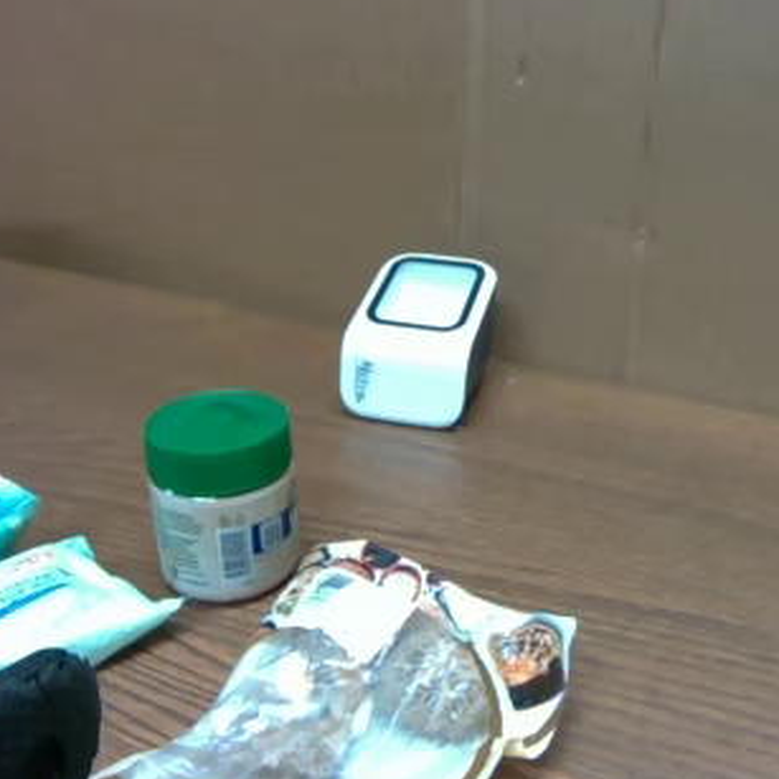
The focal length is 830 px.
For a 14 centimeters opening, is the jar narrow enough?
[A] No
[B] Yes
[B] Yes
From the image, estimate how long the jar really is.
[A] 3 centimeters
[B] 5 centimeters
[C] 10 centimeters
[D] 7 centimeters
[C] 10 centimeters
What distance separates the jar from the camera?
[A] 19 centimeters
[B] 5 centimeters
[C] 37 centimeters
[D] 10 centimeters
[C] 37 centimeters
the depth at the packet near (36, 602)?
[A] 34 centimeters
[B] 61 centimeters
[A] 34 centimeters
